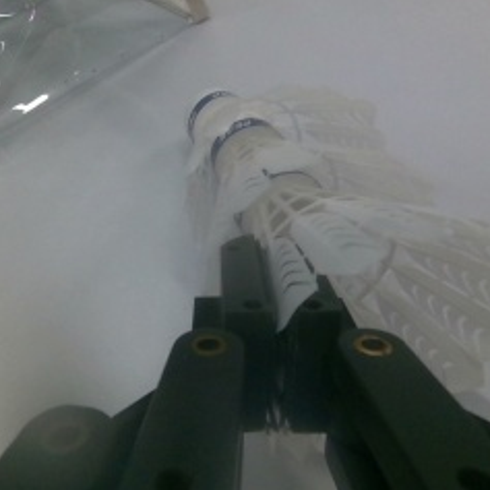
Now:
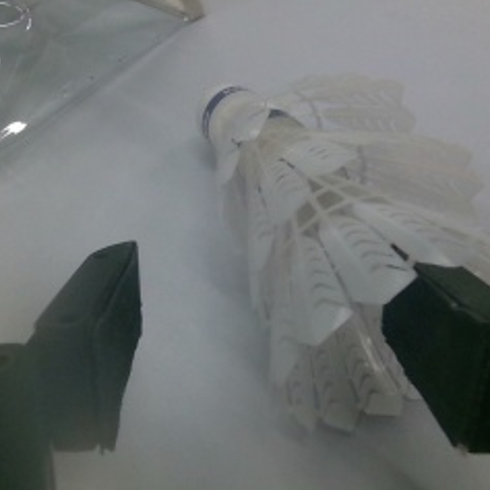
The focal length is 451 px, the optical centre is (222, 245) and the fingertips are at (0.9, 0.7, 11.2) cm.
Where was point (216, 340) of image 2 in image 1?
[173, 328]
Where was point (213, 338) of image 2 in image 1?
[172, 326]
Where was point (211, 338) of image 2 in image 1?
[170, 326]
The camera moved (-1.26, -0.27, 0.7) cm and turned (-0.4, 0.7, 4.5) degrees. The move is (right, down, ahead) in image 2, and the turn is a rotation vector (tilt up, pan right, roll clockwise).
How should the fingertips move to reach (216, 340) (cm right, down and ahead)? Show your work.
Same point in image 1: (173, 328)
Lens distortion: small
Without the rotation = (173, 328) rotated by (0.4, -0.7, -4.5) degrees = (174, 329)
Shift in x = 174 - 216 = -42 px
Pixels from centre = 174 - 222 = -48 px
Depth = (focal length × move right - pixels from centre × move ahead) / shift = (451 × (-1.26) - (-48) × 0.7) / (-42) = (-568.26 - (-33.6)) / (-42) = -534.66 / (-42) = 12.7 cm
Right of the camera = (x - centre x) × depth / focal length = (216 - 222) × 12.7 / 451 = -0.2 cm
Down from the camera = (y - centre y) × depth / focal length = (340 - 245) × 12.7 / 451 = 2.7 cm
Offset = (right, down, depth) - fingertips = (-0.2, 2.7, 12.7) - (0.9, 0.7, 11.2) = (-1.1, 2.0, 1.5) cm
Between the fingers? no
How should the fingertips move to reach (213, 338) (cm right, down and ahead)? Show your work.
Same point in image 1: (172, 326)
Lens distortion: small
Without the rotation = (172, 326) rotated by (0.4, -0.7, -4.5) degrees = (173, 327)
Shift in x = 173 - 213 = -40 px
Pixels from centre = 173 - 222 = -49 px
Depth = (focal length × move right - pixels from centre × move ahead) / shift = (451 × (-1.26) - (-49) × 0.7) / (-40) = (-568.26 - (-34.3)) / (-40) = -533.96 / (-40) = 13.3 cm
Right of the camera = (x - centre x) × depth / focal length = (213 - 222) × 13.3 / 451 = -0.3 cm
Down from the camera = (y - centre y) × depth / focal length = (338 - 245) × 13.3 / 451 = 2.7 cm
Offset = (right, down, depth) - fingertips = (-0.3, 2.7, 13.3) - (0.9, 0.7, 11.2) = (-1.2, 2.0, 2.1) cm
Between the fingers? no
